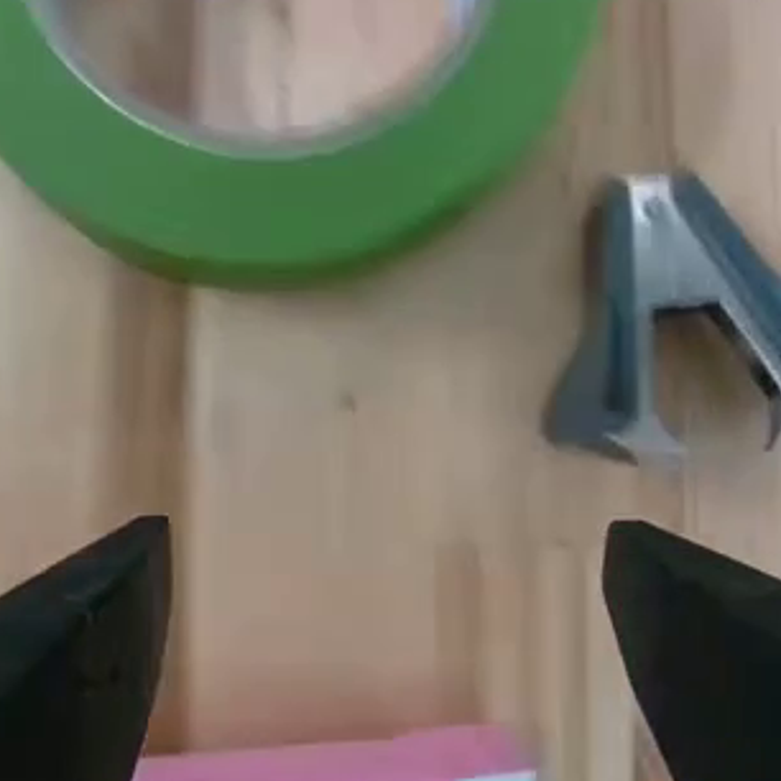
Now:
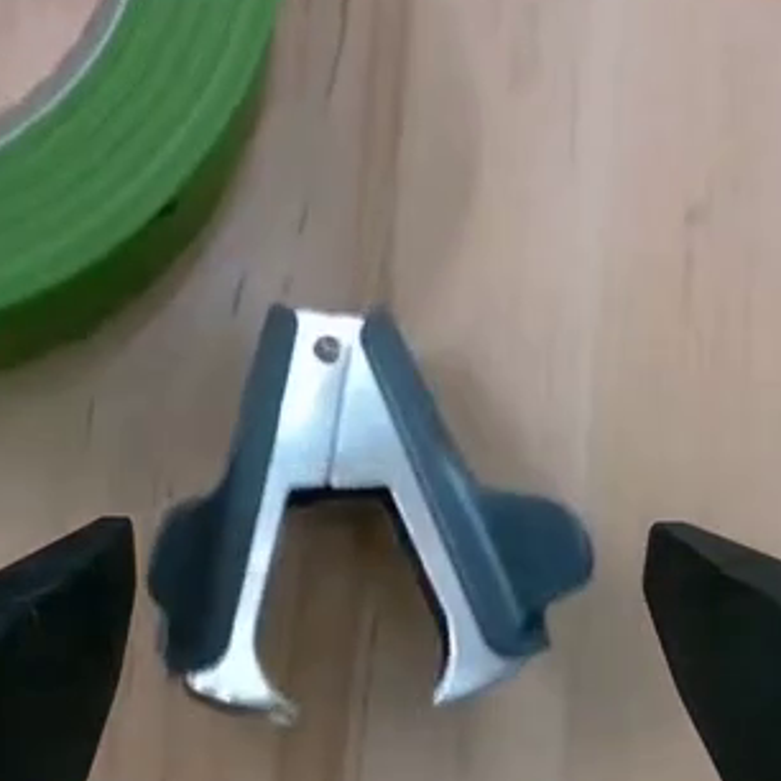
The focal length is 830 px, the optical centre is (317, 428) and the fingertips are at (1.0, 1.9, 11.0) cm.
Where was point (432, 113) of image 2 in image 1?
[690, 18]
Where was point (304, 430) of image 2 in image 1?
[652, 266]
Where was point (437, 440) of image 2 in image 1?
[749, 259]
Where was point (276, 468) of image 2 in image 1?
[640, 294]
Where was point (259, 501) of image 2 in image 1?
[634, 318]
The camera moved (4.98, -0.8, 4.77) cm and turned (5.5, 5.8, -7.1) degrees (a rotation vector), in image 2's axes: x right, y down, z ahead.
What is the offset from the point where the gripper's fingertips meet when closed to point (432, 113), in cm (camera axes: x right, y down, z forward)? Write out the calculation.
Same point in image 1: (690, 18)
Lens distortion: small
Corrected for the turn = (690, 18) rotated by (-5.5, -5.8, 7.1) degrees = (620, 167)
Shift in x = 620 − 432 = 188 px
Pixels from centre = 620 − 317 = 303 px
Depth = (focal length × move right − pixels from centre × move ahead) ÷ shift = (830 × 4.98 − 303 × 4.77) ÷ 188 = (4133.4 − 1445.31) ÷ 188 = 2688.09 ÷ 188 = 14.3 cm
Right of the camera = (x − centre x) × depth ÷ focal length = (432 − 317) × 14.3 ÷ 830 = 2.0 cm
Down from the camera = (y − centre y) × depth ÷ focal length = (113 − 428) × 14.3 ÷ 830 = -5.4 cm
From the fingertips = (right, down, depth) − fingertips = (2.0, -5.4, 14.3) − (1.0, 1.9, 11.0) = (1.0, -7.3, 3.3) cm
Between the fingers? no
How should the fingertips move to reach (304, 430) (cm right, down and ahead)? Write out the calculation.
Same point in image 1: (652, 266)
Lens distortion: small
Corrected for the turn = (652, 266) rotated by (-5.5, -5.8, 7.1) degrees = (566, 387)
Shift in x = 566 − 304 = 262 px
Pixels from centre = 566 − 317 = 249 px
Depth = (focal length × move right − pixels from centre × move ahead) ÷ shift = (830 × 4.98 − 249 × 4.77) ÷ 262 = (4133.4 − 1187.73) ÷ 262 = 2945.67 ÷ 262 = 11.2 cm
Right of the camera = (x − centre x) × depth ÷ focal length = (304 − 317) × 11.2 ÷ 830 = -0.2 cm
Down from the camera = (y − centre y) × depth ÷ focal length = (430 − 428) × 11.2 ÷ 830 = 0.0 cm
From the fingertips = (right, down, depth) − fingertips = (-0.2, 0.0, 11.2) − (1.0, 1.9, 11.0) = (-1.2, -1.9, 0.2) cm
Between the fingers? maybe
